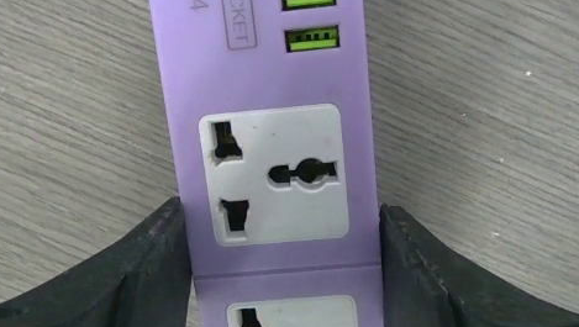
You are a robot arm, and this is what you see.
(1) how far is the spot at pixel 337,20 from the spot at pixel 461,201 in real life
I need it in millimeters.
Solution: Approximately 73 millimeters
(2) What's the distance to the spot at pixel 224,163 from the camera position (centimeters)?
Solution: Approximately 12.7 centimeters
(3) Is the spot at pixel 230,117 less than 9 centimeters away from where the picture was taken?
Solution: No
